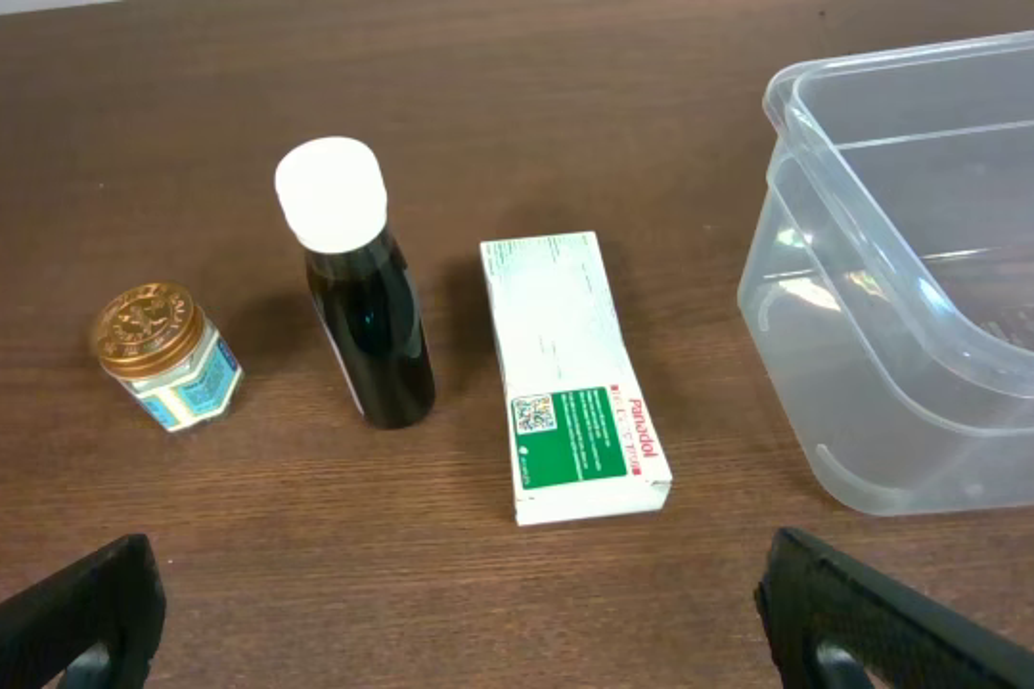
the small jar at x=161, y=347 grasp width	0.038 metres
